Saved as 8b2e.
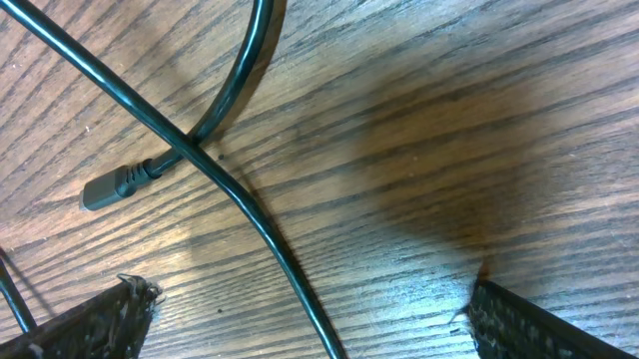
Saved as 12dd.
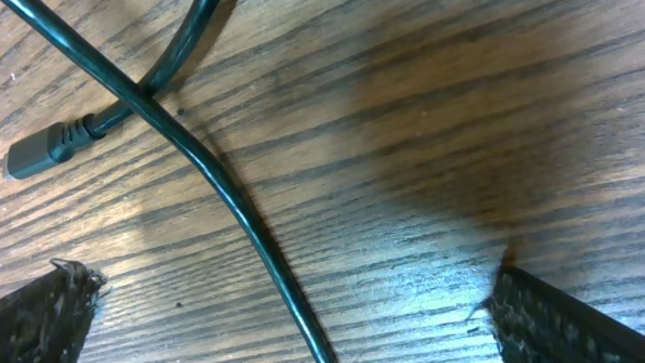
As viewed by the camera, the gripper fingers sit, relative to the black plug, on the right.
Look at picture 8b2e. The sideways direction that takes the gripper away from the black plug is right.
